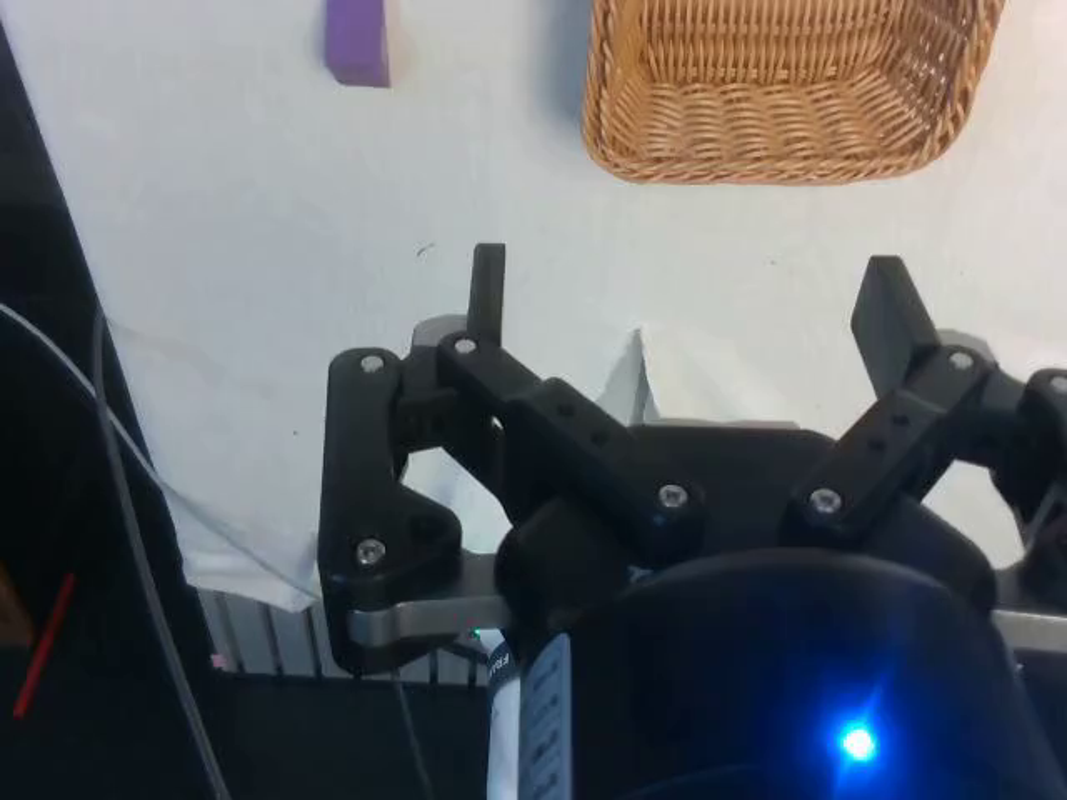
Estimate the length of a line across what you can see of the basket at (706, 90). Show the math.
Real span ≈ 19.0 cm
Edges: (587, 91), (974, 91)
Span in the image = 974 − 587 = 387 px
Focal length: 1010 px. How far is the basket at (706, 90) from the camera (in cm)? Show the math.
Depth = focal length × real span / span in the image = 1010 × 19.0 / 387 = 49.6 cm
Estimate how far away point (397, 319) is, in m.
0.70
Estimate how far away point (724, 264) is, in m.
0.66
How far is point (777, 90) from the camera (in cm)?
55.0
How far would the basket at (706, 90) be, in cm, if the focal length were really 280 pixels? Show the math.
Depth = focal length × real span / span in the image = 280 × 19.0 / 387 = 13.7 cm
